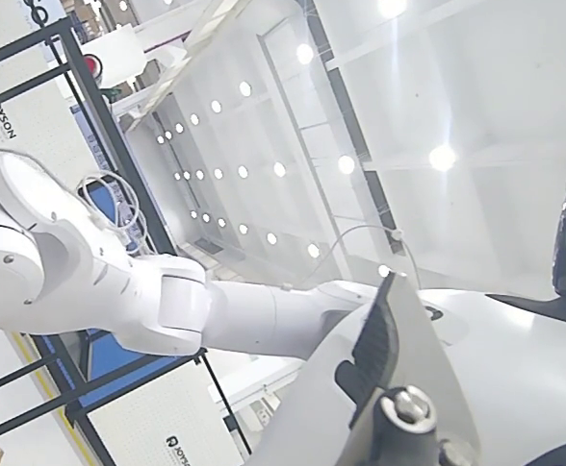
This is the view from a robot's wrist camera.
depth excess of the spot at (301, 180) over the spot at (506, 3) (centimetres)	216
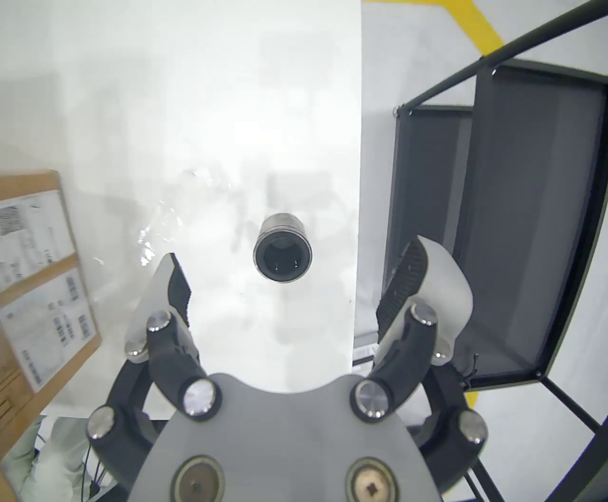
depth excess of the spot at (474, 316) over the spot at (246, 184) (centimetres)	29
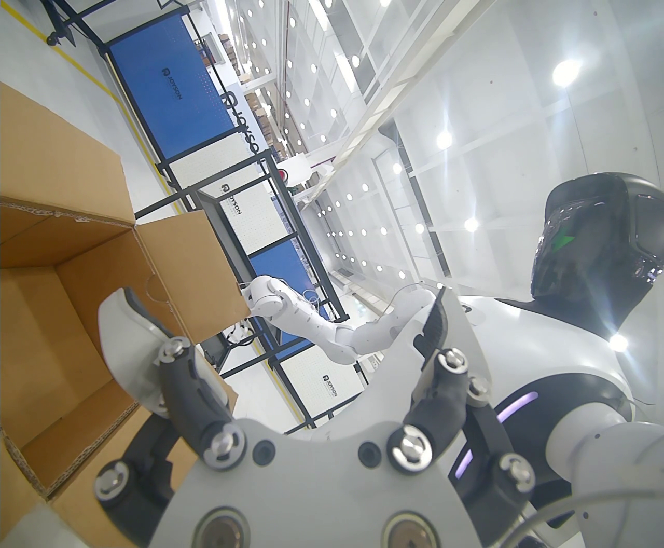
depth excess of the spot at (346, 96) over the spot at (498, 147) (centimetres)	153
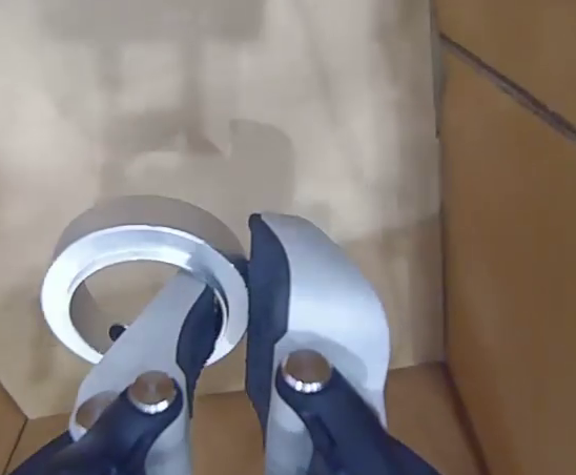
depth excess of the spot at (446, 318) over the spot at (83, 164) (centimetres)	5
